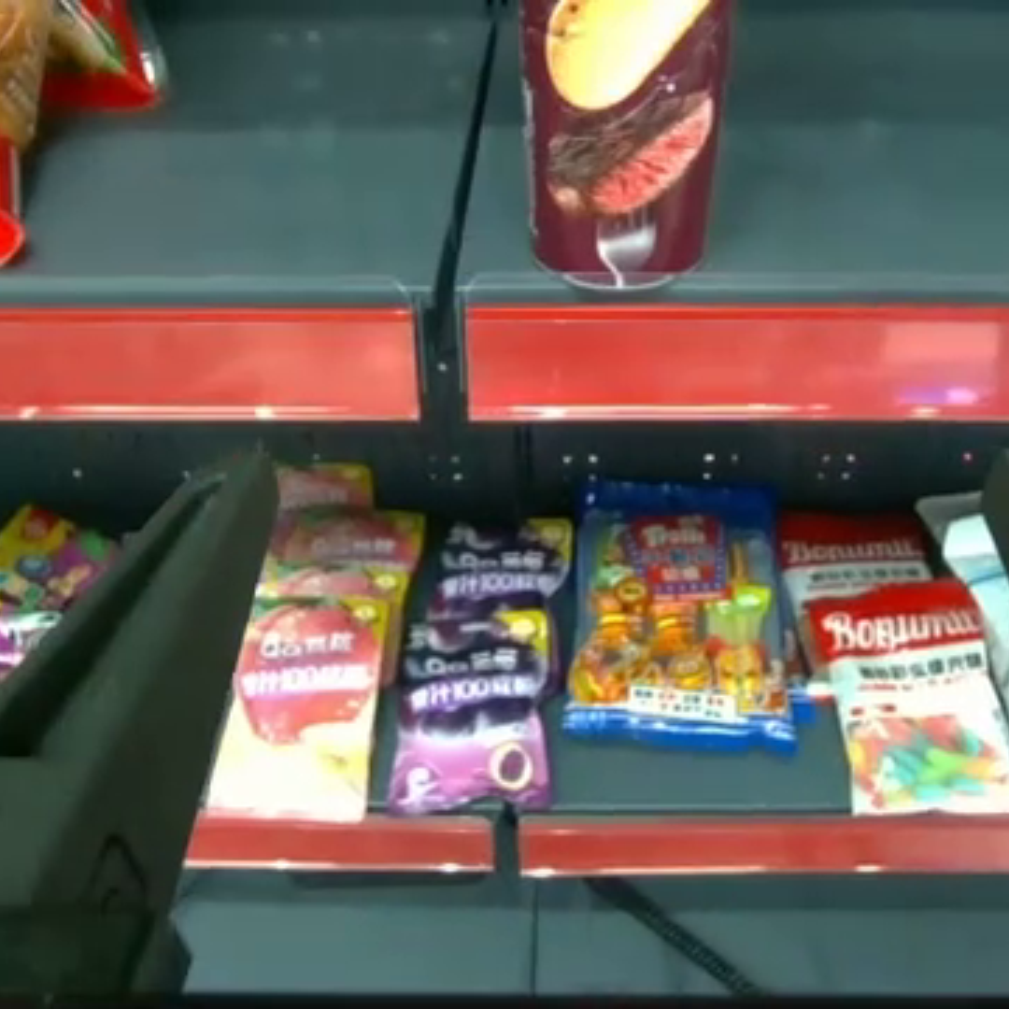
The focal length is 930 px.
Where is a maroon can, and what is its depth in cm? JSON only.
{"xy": [620, 57], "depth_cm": 26.7}
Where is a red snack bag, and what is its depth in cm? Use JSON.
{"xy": [105, 71], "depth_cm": 43.9}
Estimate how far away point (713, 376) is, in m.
0.321
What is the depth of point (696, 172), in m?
0.298
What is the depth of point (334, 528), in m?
0.768
